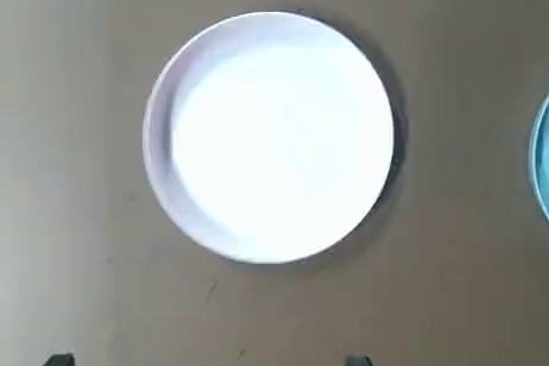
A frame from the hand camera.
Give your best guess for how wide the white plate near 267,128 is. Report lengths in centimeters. About 18.9 cm.
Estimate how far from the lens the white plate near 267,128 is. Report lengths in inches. Around 14.1 in.
